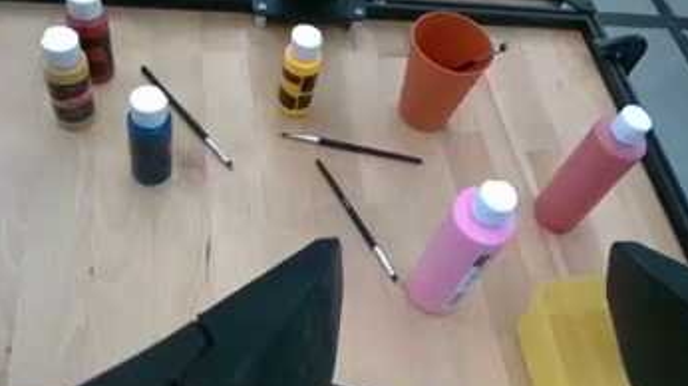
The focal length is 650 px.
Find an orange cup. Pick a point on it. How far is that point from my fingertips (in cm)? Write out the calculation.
Where the fingertips would meet: at (485, 268), depth ~ 10.9 cm
Orange cup: at (450, 40), depth ~ 65.0 cm
Forward = object depth - fingertip depth = 65.0 - 10.9 = 54.1 cm
Right of the fingertips ~ 1.7 cm
Down from the fingertips ~ -13.7 cm
Total distance = sqrt(forward**2 + right**2 + down**2) = sqrt(54.1**2 + 1.7**2 + (-13.7)**2) = 55.8 cm
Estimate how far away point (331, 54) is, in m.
0.710
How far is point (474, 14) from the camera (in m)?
0.796
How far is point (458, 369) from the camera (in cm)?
54.4
